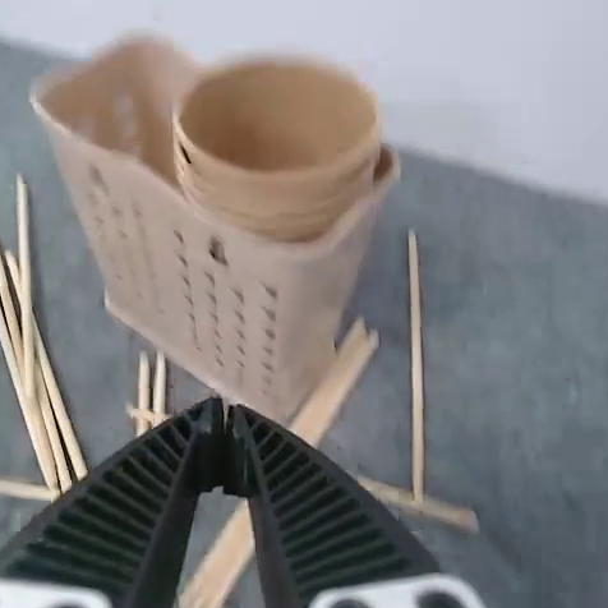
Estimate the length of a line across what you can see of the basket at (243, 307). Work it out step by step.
True span ~ 15.0 cm
Edge pixels: (54, 149), (348, 293)
Apparent span = sqrt((348 - 54)**2 + (293 - 149)**2) = 327 px
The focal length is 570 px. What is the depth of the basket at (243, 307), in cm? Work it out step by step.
Depth = focal length * true span / apparent span = 570 * 15.0 / 327 = 26.1 cm
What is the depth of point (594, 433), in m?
0.33
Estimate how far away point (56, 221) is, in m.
0.40
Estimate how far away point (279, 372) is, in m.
0.29
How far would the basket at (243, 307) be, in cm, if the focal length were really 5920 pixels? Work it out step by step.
Depth = focal length * true span / apparent span = 5920 * 15.0 / 327 = 271.6 cm
